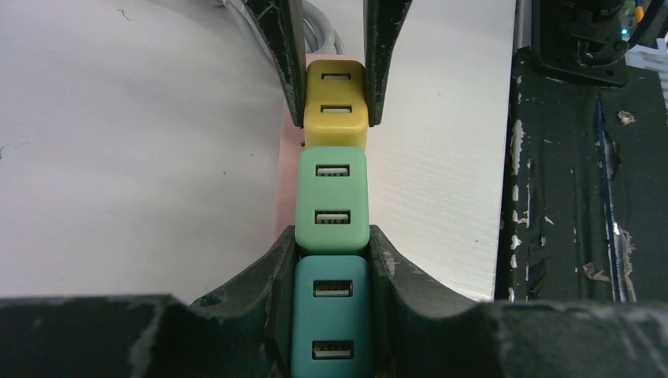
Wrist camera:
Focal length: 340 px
The dark teal plug at (332, 295) and the yellow plug at (335, 112): which is further from the camera?
The yellow plug
What does the yellow plug at (335, 112) measure across?
0.024 metres
I want to know how far the pink strip is from the camera.
0.185 metres
